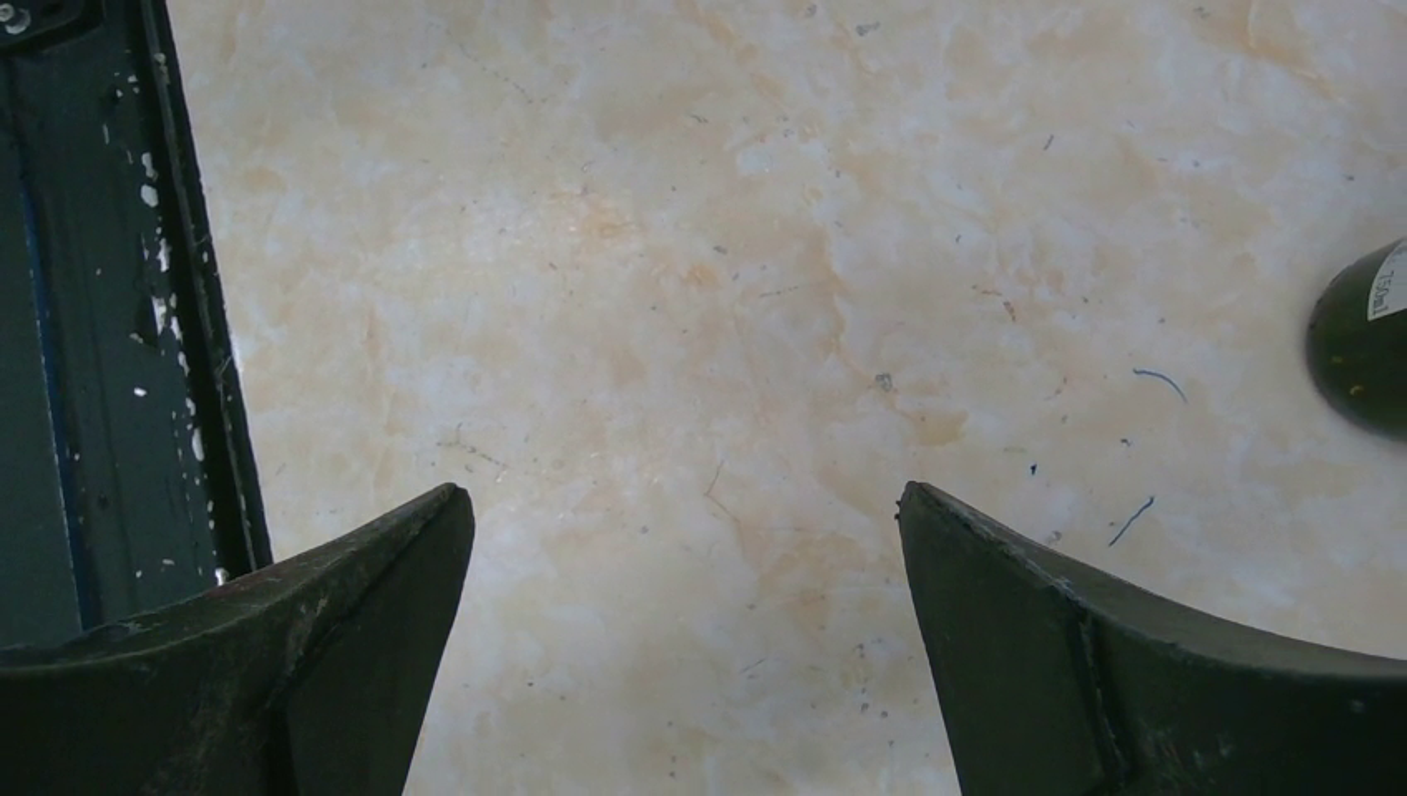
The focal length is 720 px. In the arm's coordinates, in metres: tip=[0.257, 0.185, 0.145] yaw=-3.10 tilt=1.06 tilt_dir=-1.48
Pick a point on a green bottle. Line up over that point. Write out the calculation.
Green bottle: at (1356, 347)
Spot straight below the gripper: (723, 520)
Error right in the image ≈ 0.214 m
Error up in the image ≈ 0.054 m
Image right, in the arm's axes = (cos(yaw), sin(yaw)) = (cos(-3.10), sin(-3.10)) = (-0.999, -0.042)
Image up, in the arm's axes = (-sin(yaw), cos(yaw)) = (0.042, -0.999)
Move = error right * image right + error up * image up = 0.214 * (-0.999, -0.042) + 0.054 * (0.042, -0.999) = (-0.212, -0.063) m
New position = tip + move = (0.257, 0.185) + (-0.212, -0.063) = (0.045, 0.122) m
Distance to move = sqrt((-0.212)^2 + (-0.063)^2) = 0.221 m
Already lined up (within 0.02 m)? 0.221 >= 0.02, so no
